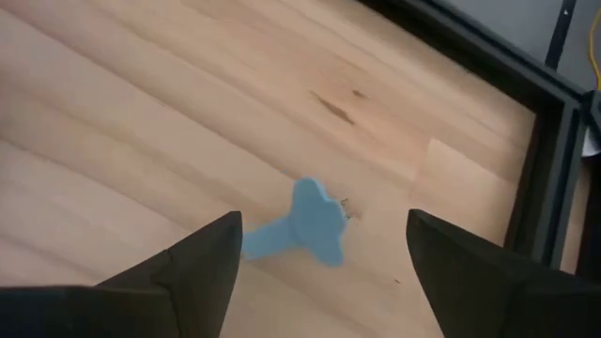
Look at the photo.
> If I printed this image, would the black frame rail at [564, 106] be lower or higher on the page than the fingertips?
higher
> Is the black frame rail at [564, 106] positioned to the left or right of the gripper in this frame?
right
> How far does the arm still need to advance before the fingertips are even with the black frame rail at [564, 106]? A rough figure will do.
11 centimetres
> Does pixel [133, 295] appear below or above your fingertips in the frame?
below
